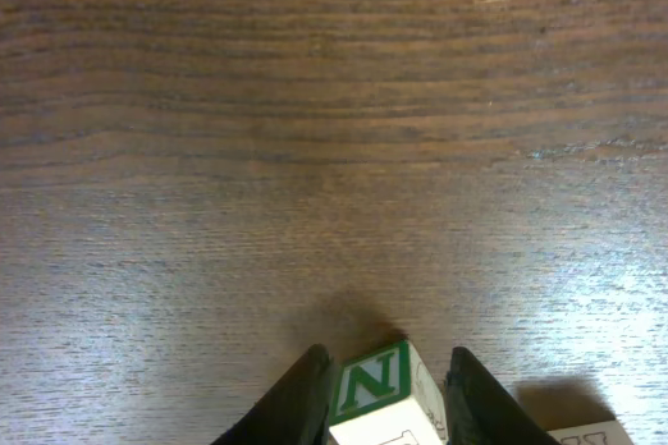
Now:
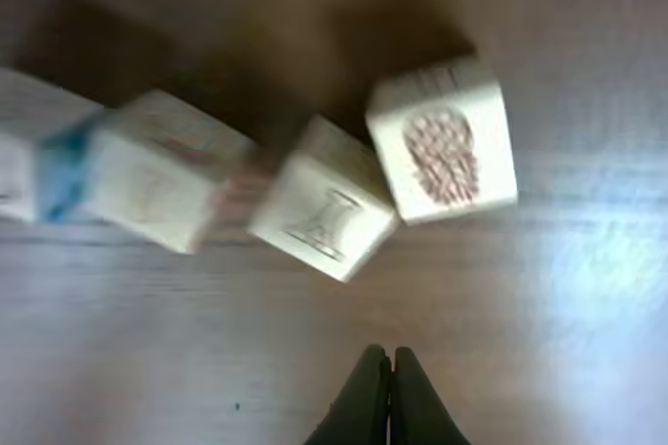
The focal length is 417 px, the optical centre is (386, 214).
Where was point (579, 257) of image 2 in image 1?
out of view
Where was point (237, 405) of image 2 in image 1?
out of view
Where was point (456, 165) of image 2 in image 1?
out of view
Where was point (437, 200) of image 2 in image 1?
out of view
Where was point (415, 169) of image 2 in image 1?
out of view
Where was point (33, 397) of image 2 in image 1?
out of view
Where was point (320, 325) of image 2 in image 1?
out of view
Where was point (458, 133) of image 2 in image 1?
out of view
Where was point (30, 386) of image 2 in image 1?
out of view
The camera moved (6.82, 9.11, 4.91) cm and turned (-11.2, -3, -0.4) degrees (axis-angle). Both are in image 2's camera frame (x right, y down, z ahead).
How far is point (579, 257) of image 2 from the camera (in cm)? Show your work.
In image 1: out of view, so can't triangulate
Depth by eye ≈ 15.3 cm
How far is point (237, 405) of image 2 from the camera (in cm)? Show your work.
In image 1: out of view, so can't triangulate
Depth by eye ≈ 21.5 cm
